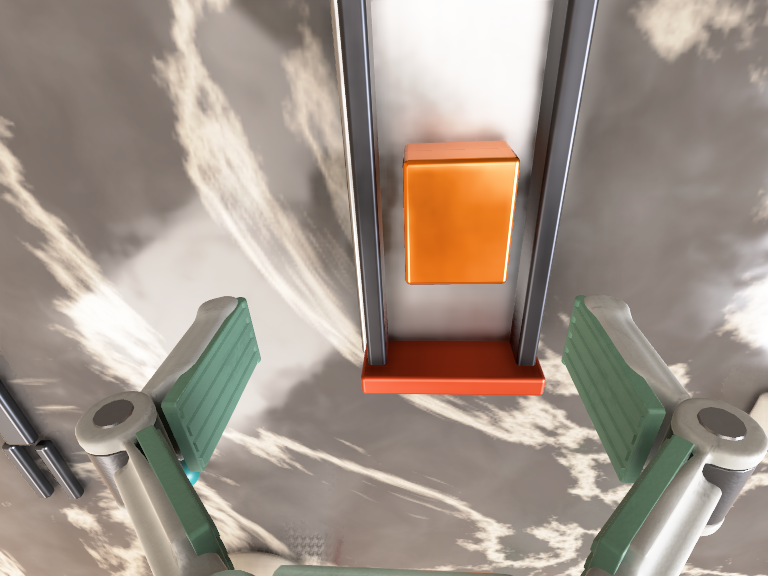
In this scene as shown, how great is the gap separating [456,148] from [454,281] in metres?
0.045

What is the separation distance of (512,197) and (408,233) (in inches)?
1.38

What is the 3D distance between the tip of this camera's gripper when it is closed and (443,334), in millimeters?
65

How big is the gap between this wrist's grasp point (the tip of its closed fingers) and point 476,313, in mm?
64

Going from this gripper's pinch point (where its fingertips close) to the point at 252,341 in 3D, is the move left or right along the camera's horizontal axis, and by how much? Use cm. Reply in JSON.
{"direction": "left", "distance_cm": 4.8}

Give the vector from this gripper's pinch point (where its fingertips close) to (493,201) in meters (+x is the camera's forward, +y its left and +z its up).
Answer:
(0.003, -0.028, 0.040)

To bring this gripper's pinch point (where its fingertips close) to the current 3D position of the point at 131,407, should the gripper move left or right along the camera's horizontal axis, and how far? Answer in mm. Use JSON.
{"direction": "left", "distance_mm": 61}

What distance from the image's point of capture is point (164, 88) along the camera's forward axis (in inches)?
6.41

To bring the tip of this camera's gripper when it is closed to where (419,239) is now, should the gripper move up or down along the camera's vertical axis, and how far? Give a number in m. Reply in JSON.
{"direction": "up", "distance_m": 0.028}

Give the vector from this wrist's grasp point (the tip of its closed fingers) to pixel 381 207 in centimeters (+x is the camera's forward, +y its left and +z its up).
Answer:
(2.9, 0.8, 4.3)

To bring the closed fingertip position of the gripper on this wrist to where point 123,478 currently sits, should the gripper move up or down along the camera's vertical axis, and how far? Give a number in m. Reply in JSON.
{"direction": "down", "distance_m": 0.026}

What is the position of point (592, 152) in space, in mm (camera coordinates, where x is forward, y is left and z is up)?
(165, -79, 51)

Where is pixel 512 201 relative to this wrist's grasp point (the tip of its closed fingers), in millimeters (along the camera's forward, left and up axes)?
(3, -34, 40)

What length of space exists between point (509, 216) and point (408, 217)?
0.107ft

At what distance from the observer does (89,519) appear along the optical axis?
1.065ft

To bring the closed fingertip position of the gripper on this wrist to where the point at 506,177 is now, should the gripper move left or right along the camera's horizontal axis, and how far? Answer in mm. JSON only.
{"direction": "right", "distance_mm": 31}

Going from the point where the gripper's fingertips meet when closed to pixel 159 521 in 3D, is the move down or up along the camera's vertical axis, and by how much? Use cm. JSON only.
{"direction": "down", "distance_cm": 2.9}

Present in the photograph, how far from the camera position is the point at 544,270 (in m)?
0.157

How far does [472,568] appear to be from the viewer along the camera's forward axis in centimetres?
32.8

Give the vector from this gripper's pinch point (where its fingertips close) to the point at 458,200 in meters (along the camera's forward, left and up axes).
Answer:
(0.003, -0.017, 0.040)
